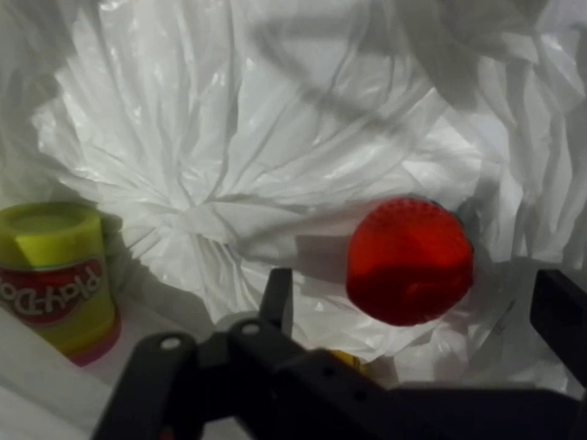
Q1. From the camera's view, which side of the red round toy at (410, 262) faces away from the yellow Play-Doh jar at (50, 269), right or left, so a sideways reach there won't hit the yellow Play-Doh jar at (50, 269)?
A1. right

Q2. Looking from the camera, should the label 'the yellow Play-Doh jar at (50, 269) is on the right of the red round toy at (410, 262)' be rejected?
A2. yes

